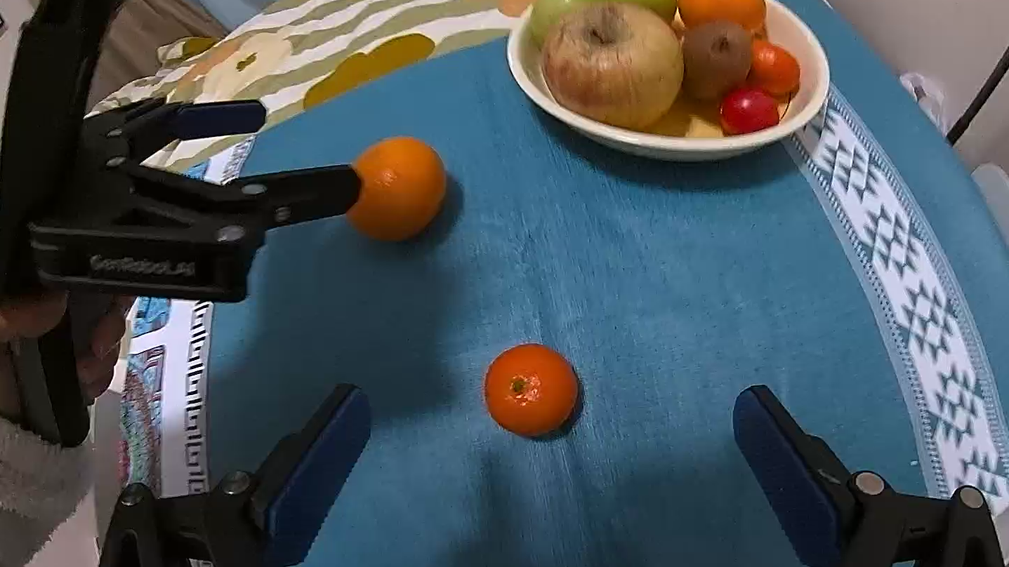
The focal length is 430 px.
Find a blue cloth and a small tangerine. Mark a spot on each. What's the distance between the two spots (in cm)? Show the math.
Blue cloth: pixel (654, 281), depth ≈ 19.5 cm
Small tangerine: pixel (531, 389), depth ≈ 15.2 cm
Offset in the image plane ≈ 6.7 cm
Depth offset = 19.5 − 15.2 = 4.3 cm
Total distance = √(offset in the image plane² + depth offset²) = √(6.7² + 4.3²) = 8.0 cm
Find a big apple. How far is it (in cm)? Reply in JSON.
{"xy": [612, 67], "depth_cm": 17.9}
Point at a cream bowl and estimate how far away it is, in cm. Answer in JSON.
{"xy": [805, 102], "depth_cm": 19.6}
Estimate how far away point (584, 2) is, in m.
0.23
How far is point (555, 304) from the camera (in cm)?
19.8
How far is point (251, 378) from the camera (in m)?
0.21
